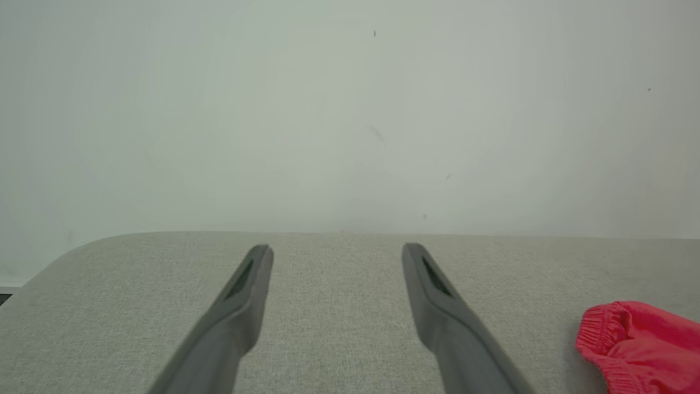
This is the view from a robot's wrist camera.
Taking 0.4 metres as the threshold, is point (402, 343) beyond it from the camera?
no

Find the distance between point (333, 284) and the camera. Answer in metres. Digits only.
0.309

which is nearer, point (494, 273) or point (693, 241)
point (494, 273)

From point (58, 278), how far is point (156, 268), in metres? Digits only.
0.106

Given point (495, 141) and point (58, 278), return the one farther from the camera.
point (495, 141)

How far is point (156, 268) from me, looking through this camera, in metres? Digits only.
0.327

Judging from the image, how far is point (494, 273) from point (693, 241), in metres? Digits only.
0.405

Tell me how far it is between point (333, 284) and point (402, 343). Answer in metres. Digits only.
0.090

